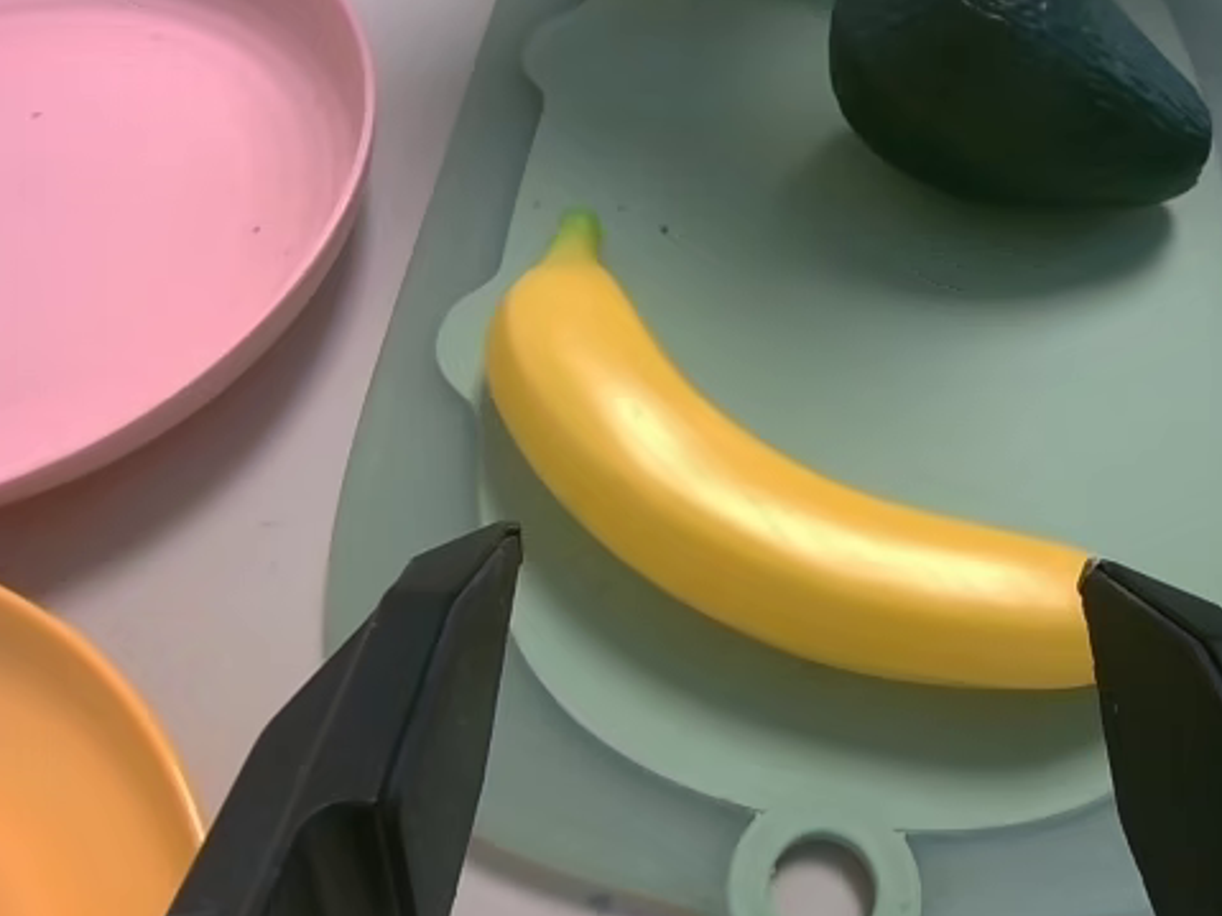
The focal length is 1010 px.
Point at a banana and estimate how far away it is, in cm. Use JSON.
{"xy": [858, 583], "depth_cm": 18.5}
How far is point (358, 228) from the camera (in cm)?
25.7
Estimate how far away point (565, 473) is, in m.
0.199
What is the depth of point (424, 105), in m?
0.277
